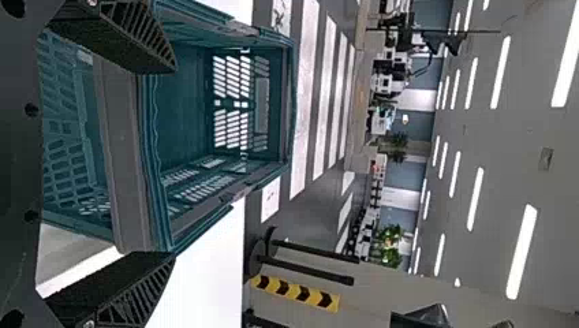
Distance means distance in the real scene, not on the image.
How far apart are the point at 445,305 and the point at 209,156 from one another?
8.947 feet

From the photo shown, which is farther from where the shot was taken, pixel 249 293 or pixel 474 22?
pixel 474 22

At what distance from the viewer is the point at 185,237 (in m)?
0.259

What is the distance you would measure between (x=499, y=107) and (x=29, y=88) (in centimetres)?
637.1

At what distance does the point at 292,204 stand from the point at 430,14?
1249.7 cm

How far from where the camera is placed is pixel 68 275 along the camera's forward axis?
0.287 meters

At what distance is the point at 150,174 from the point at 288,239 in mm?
3514

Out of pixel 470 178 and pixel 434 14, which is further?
pixel 434 14

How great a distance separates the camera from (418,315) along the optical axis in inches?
68.39

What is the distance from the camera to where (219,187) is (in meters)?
0.378

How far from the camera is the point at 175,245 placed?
0.244 meters

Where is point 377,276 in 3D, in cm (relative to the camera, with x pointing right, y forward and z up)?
(84.8, 284.5, -110.1)

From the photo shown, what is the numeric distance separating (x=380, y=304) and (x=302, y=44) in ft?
8.468

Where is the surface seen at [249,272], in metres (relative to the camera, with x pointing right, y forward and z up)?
(-0.350, 2.567, -0.956)

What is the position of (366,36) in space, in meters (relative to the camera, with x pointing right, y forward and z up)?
(1.595, 6.111, 2.621)

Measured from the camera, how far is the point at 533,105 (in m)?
3.860

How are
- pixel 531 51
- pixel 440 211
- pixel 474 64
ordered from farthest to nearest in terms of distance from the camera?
1. pixel 440 211
2. pixel 474 64
3. pixel 531 51

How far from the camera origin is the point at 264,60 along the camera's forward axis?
0.488m

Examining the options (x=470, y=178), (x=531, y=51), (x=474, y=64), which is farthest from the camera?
(x=474, y=64)

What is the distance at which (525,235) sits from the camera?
3.504 m

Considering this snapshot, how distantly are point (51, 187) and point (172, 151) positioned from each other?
196 mm

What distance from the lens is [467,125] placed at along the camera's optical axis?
7251 millimetres

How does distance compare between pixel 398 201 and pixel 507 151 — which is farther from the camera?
pixel 398 201
